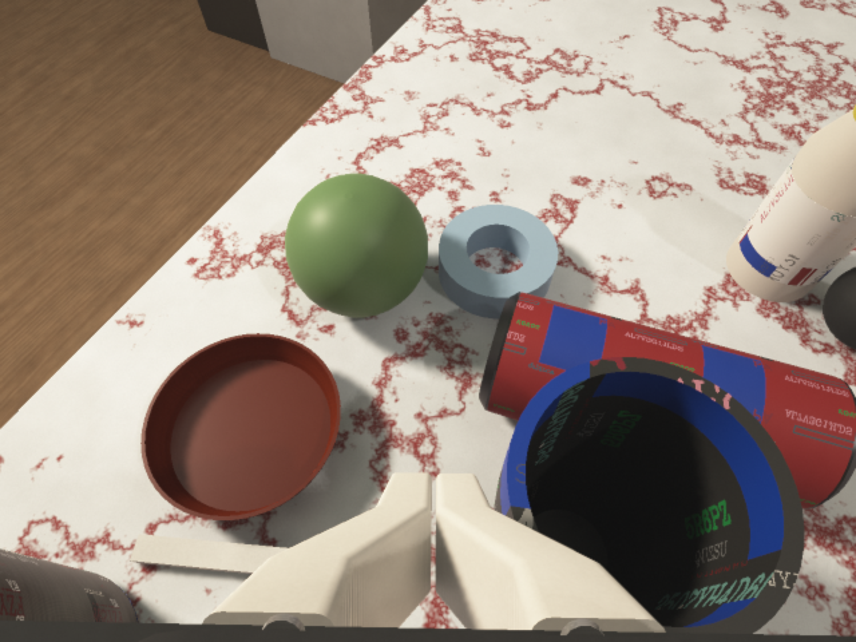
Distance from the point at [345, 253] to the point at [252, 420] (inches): 3.4 inches
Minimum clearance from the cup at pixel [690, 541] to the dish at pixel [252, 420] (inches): 2.8 inches
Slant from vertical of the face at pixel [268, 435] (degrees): 90°
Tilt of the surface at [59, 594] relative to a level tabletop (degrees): 90°
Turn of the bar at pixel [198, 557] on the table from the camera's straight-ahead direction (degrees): 84°
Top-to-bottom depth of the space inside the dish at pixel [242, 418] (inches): 0.5 inches
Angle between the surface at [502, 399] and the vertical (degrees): 16°
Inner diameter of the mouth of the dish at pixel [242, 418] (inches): 3.1 inches
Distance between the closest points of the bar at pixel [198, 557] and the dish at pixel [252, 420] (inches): 0.4 inches
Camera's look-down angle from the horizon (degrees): 58°
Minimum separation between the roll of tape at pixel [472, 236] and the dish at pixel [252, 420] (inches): 2.9 inches
